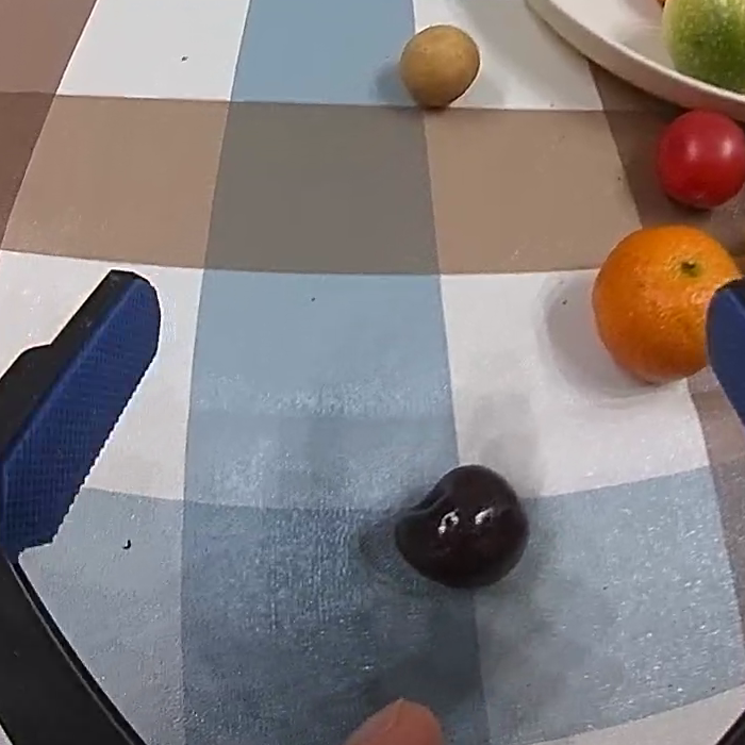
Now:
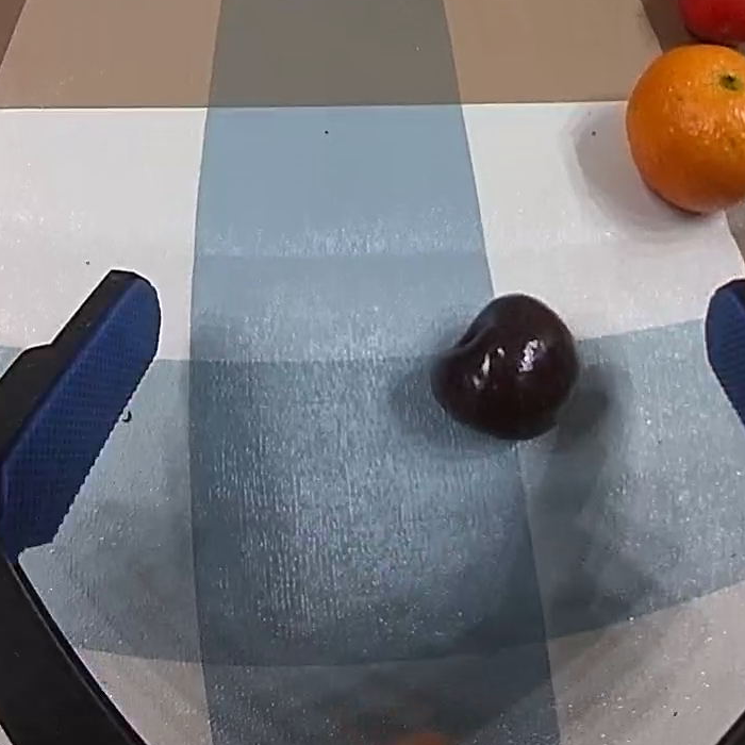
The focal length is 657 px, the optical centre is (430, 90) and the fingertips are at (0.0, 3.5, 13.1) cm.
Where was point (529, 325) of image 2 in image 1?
[482, 494]
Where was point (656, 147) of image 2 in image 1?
[617, 327]
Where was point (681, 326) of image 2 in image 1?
[634, 485]
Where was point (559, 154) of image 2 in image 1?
[529, 324]
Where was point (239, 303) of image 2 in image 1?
[228, 453]
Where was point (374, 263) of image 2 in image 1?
[350, 424]
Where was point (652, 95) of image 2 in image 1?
[617, 278]
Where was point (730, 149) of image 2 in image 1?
[684, 333]
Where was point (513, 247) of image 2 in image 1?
[480, 413]
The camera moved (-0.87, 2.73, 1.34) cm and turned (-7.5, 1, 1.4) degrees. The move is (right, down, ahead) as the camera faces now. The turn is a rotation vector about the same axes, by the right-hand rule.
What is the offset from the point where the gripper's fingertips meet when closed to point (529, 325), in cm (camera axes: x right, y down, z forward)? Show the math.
In image 1: (482, 494)
Lens distortion: too large to triangulate
Depth ≈ 12.9 cm
Right of the camera ≈ 2.1 cm
Down from the camera ≈ 4.9 cm
From the fingertips = (right, down, depth) − fingertips = (2.1, 4.9, 12.9) − (0.0, 3.5, 13.1) = (2.1, 1.4, -0.2) cm
Would the fingertips close on that exact spot? maybe
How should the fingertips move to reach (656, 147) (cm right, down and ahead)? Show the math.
In image 1: (617, 327)
Lens distortion: too large to triangulate
Depth ≈ 16.4 cm
Right of the camera ≈ 5.9 cm
Down from the camera ≈ 1.5 cm
From the fingertips = (right, down, depth) − fingertips = (5.9, 1.5, 16.4) − (0.0, 3.5, 13.1) = (5.9, -2.0, 3.3) cm
Would the fingertips close on that exact spot? no
